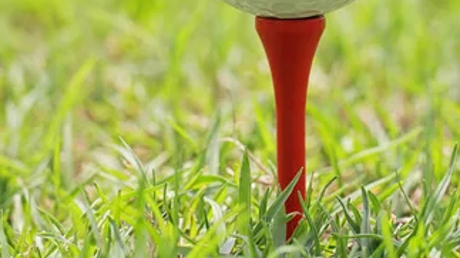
From the camera, how far is the golf tee?

Roughly 25.0 cm

